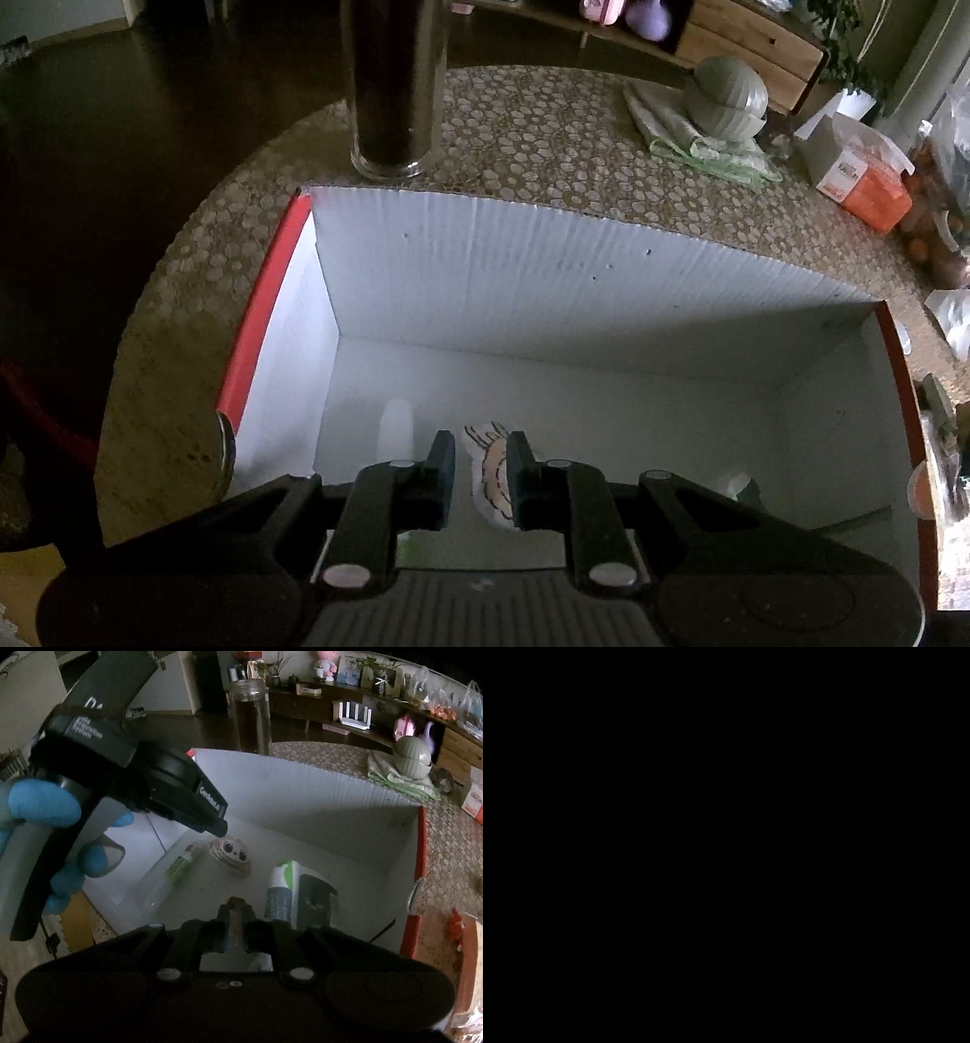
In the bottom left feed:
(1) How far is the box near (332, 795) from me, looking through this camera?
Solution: The estimated depth of the box near (332, 795) from the camera is 20.7 centimeters.
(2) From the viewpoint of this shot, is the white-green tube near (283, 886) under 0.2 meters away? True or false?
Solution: true
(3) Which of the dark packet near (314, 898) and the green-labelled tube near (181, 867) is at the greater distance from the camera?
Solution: Comparing the green-labelled tube near (181, 867) and the dark packet near (314, 898), the more distant object is the green-labelled tube.
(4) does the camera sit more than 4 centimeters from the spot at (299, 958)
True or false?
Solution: true
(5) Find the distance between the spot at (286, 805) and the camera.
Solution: From the viewpoint of this photo, the spot at (286, 805) is 25.2 centimeters away.
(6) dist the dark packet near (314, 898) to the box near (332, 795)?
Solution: The box near (332, 795) lies at a distance from the dark packet near (314, 898) of about 10.6 centimeters.
